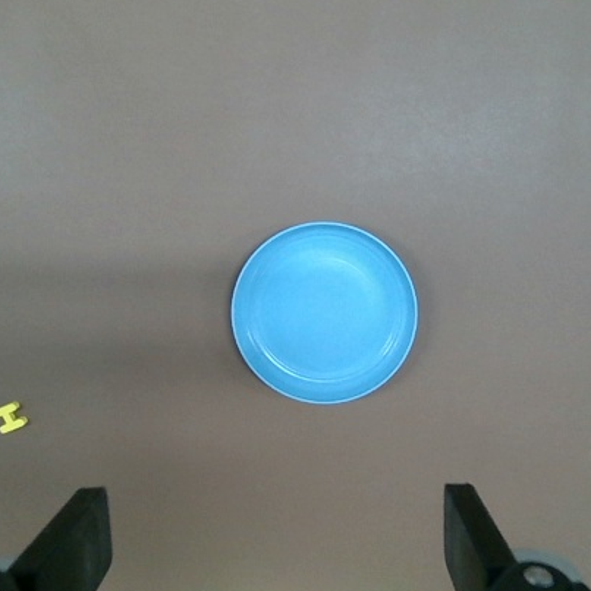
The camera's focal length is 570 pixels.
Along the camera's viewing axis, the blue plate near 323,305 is 24.4 inches out.
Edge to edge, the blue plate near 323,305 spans 7.8 inches.
